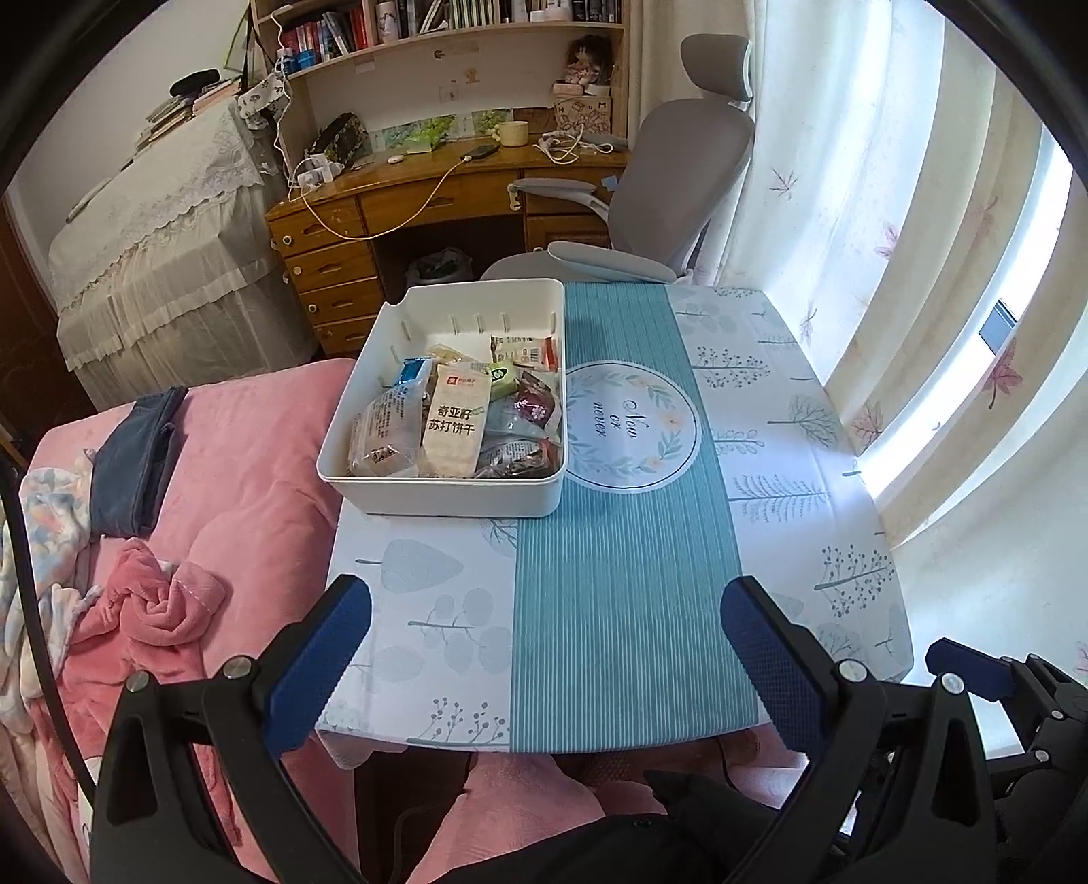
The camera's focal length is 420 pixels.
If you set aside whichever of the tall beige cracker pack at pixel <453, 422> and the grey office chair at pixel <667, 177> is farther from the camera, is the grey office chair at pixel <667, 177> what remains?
No.
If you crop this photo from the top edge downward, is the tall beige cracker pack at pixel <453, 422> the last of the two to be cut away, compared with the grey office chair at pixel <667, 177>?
Yes.
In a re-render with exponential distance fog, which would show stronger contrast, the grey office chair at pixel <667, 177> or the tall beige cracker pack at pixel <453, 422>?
The tall beige cracker pack.
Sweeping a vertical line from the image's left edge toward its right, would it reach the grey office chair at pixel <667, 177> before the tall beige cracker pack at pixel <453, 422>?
No.
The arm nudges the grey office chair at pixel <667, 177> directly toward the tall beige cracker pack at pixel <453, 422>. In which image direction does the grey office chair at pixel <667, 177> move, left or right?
Left.
